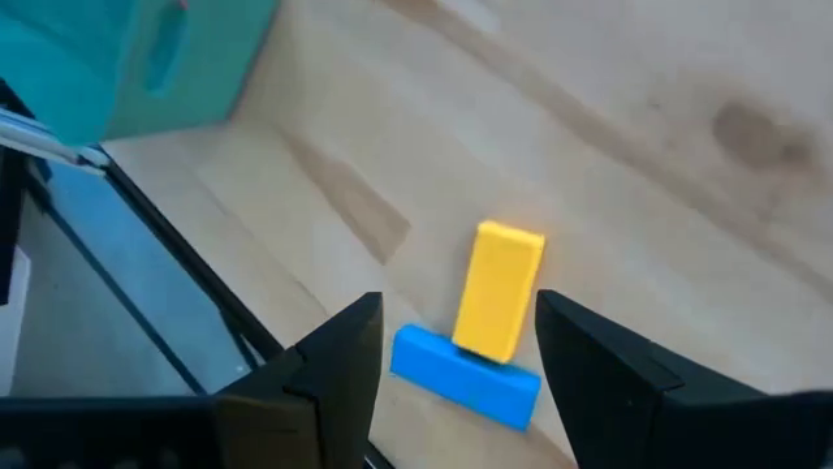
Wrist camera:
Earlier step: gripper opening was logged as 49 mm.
Could you estimate how far the blue bar near (465, 375) is from the fingertips of the gripper? Use centimetres. Just the number.
Answer: 11.0
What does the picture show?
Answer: A dark two-fingered gripper is over a wooden surface with a yellow block and a blue block between its fingers, and part of a teal container is at the upper left.
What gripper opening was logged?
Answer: 49 mm
I'd like the distance from the camera to the yellow bar near (499, 289). Use centimetres. Just the number.
Answer: 19.1
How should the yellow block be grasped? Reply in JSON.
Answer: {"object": "yellow block", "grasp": "pinch its two long sides", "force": "gentle", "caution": "avoid bumping the blue block touching it"}
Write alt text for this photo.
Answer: Two colourful blocks lie between gripper fingers on a wooden surface.
